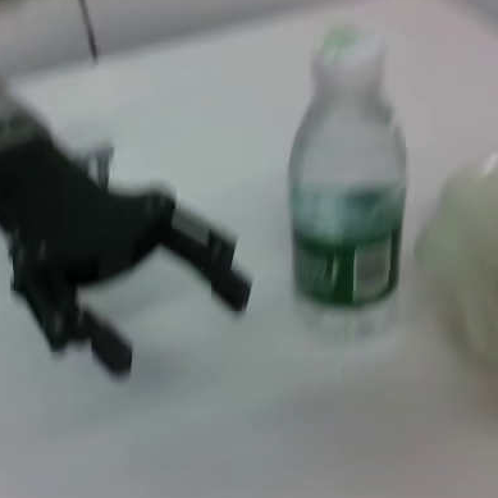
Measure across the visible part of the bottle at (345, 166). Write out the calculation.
Physical size ≈ 5.5 cm
Edges: (289, 166), (405, 166)
Size in the image = 405 − 289 = 116 px
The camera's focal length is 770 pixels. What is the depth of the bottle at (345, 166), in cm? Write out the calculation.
Depth = focal length × physical size / size in the image = 770 × 5.5 / 116 = 36.5 cm
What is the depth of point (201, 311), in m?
0.488
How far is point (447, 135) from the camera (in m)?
0.589
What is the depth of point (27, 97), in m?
0.748
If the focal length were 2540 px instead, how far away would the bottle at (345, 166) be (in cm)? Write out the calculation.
Depth = focal length × physical size / size in the image = 2540 × 5.5 / 116 = 120.4 cm
